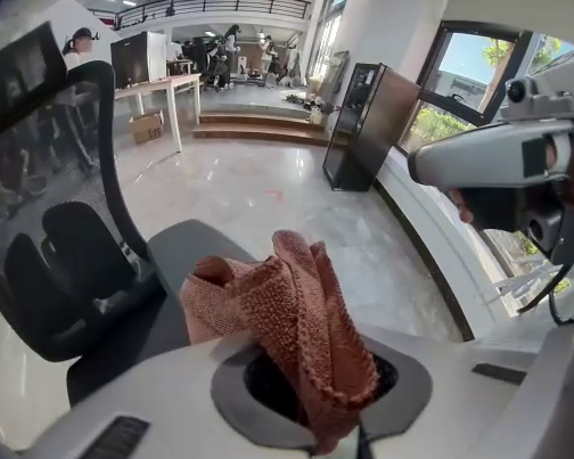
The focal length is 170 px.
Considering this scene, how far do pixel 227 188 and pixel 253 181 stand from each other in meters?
0.242

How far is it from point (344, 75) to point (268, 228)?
2.934 metres

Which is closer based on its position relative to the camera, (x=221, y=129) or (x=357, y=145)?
(x=357, y=145)

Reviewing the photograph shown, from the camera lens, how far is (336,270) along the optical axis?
1027 mm

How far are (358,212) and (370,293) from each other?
750 millimetres

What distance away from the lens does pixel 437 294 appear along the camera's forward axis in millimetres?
934

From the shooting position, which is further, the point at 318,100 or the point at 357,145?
the point at 318,100

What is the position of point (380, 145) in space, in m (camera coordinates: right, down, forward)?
(0.784, -0.741, 1.255)

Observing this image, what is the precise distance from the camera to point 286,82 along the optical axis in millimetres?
5165

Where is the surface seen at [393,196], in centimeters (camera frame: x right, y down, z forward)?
(103.3, -33.6, 147.0)

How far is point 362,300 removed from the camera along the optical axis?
0.904m

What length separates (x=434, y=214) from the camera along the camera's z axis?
102.0 centimetres

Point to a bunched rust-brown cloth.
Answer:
(289, 308)

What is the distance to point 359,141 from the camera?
4.041ft

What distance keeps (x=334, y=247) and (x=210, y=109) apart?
283.0 cm

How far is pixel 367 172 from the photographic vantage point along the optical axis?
146.7 centimetres

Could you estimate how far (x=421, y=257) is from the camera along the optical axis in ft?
3.761

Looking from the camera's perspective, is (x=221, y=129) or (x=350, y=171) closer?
(x=350, y=171)
